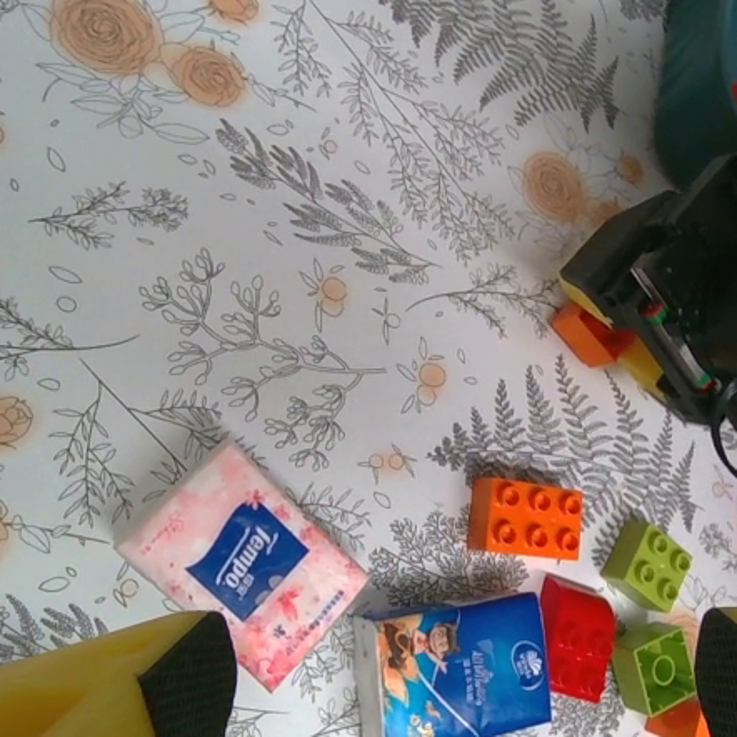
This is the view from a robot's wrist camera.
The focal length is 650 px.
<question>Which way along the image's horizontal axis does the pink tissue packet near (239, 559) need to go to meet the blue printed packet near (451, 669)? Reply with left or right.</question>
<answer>right</answer>
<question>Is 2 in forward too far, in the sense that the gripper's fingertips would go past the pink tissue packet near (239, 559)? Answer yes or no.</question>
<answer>no</answer>
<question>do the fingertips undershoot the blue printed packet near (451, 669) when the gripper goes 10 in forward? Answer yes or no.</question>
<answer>no</answer>
